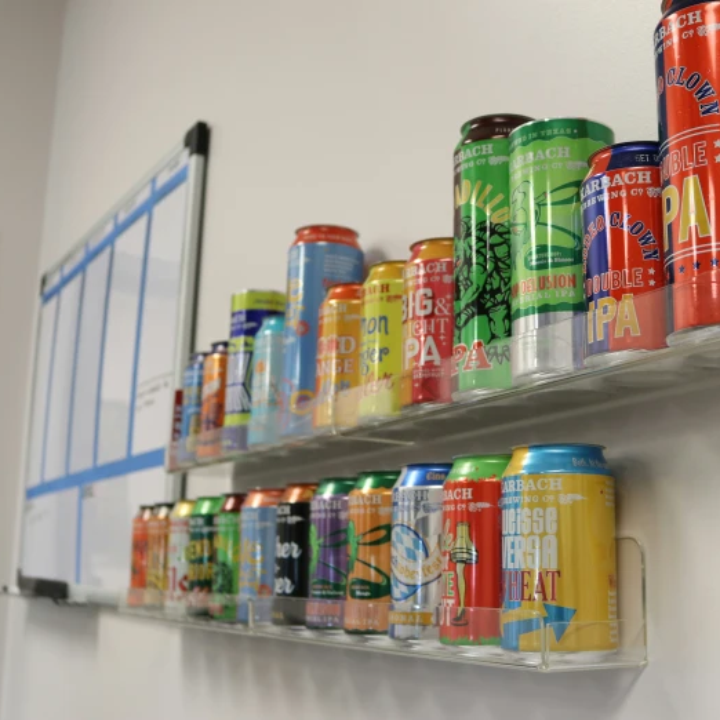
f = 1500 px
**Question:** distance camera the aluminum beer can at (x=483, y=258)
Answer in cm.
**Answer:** Somewhere near 100.3cm.

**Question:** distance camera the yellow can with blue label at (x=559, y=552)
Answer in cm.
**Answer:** Somewhere near 92.2cm.

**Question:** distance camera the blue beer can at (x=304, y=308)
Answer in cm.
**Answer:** Somewhere near 122.6cm.

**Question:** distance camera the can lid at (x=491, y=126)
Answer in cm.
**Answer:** Somewhere near 102.5cm.

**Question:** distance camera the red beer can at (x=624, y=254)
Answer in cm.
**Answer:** Somewhere near 89.8cm.

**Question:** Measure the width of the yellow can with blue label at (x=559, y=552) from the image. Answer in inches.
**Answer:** 2.7in, roughly.

